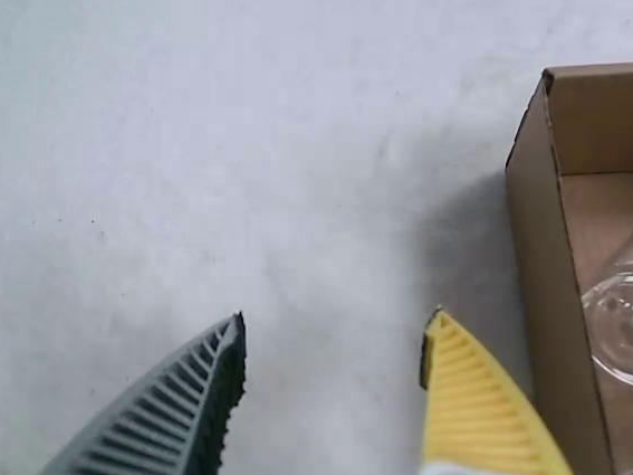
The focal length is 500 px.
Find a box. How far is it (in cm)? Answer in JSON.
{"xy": [571, 170], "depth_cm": 19.2}
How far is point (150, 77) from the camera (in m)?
0.25
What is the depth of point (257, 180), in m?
0.22
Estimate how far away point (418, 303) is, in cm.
18.2
